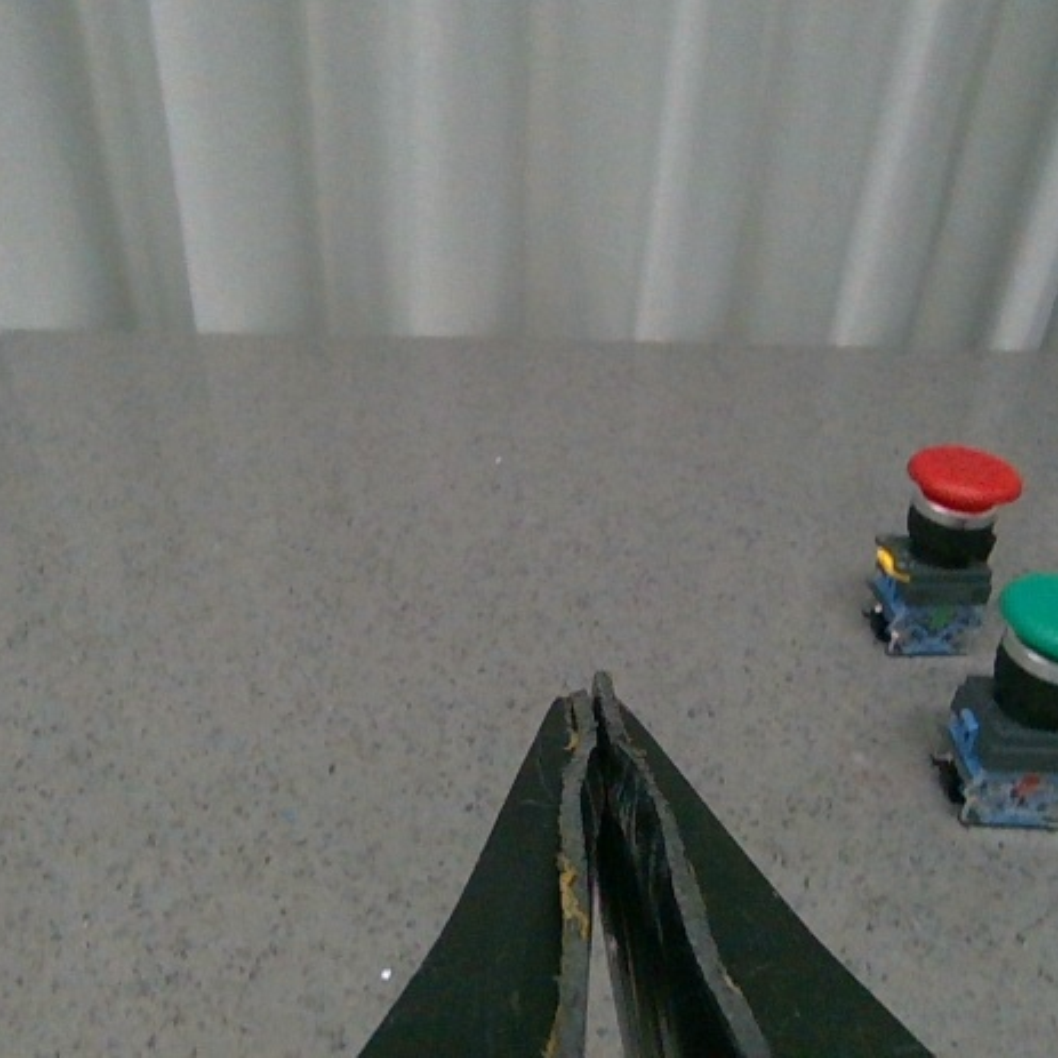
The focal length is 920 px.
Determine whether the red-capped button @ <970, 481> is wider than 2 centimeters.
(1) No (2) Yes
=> 2
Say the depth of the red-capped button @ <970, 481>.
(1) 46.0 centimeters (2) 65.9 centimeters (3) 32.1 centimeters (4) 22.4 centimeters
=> 3
